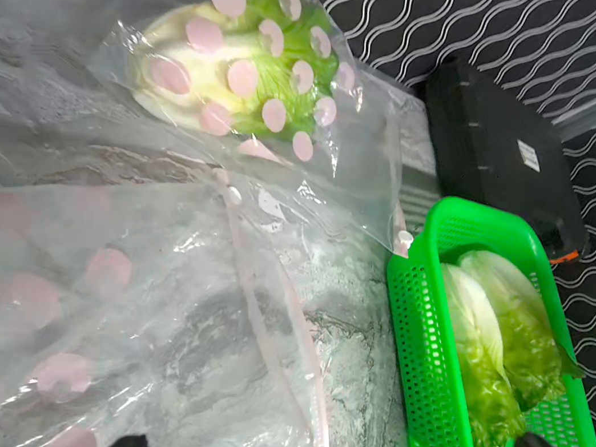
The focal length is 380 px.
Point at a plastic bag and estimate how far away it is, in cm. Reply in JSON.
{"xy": [225, 52], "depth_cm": 28.6}
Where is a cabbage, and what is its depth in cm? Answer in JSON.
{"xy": [496, 414], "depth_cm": 35.4}
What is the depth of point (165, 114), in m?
0.320
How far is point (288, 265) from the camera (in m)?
0.374
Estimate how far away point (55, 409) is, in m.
0.235
